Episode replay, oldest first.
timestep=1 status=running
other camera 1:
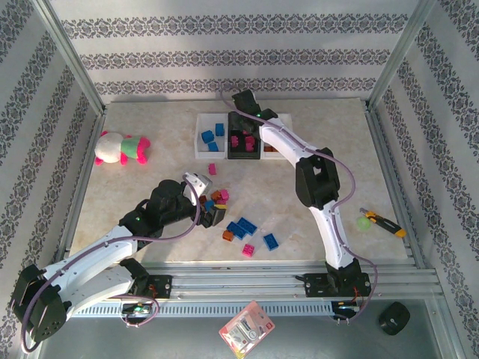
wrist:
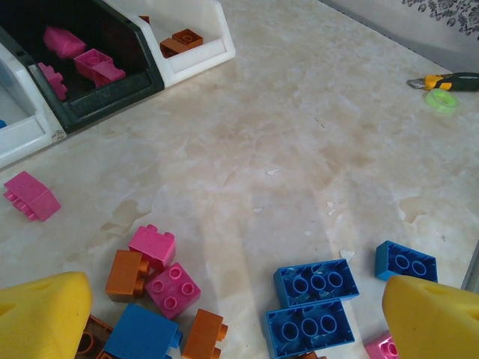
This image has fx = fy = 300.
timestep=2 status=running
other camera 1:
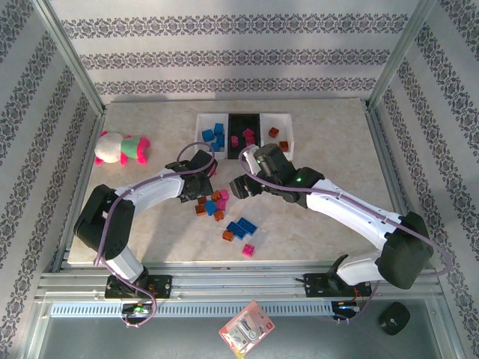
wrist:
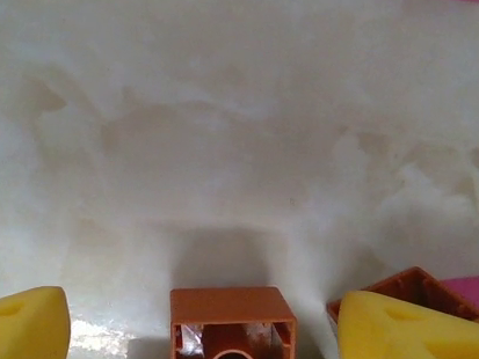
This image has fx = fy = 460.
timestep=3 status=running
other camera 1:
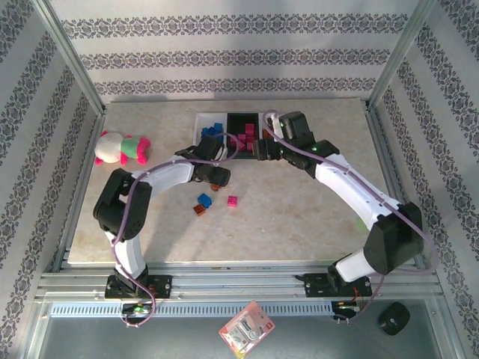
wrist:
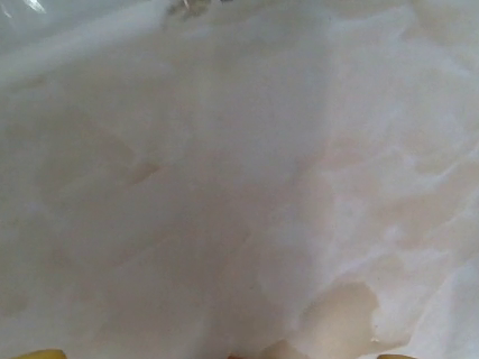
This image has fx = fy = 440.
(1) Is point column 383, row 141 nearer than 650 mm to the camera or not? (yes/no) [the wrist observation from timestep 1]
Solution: yes
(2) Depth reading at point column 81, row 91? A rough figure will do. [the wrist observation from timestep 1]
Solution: 353 mm
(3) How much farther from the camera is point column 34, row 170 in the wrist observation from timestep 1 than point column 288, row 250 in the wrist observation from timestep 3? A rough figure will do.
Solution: 150 mm
